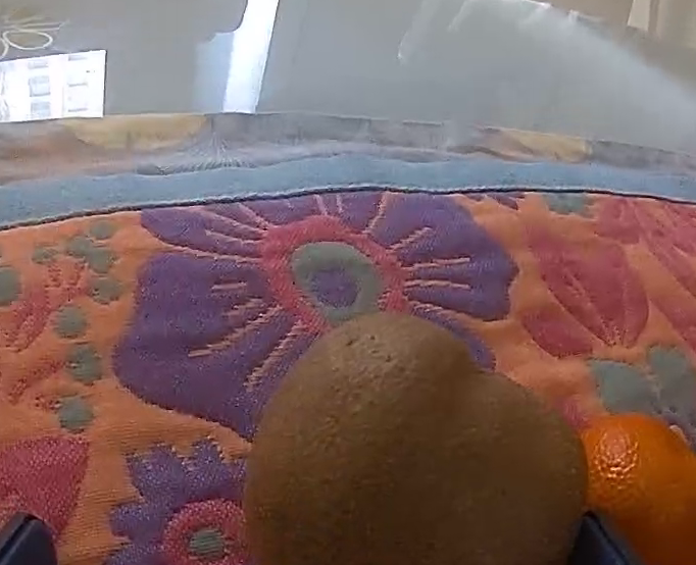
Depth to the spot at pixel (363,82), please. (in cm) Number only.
29.2
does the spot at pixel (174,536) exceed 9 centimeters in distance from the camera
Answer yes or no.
Yes.
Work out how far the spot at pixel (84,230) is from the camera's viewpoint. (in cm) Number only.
16.0
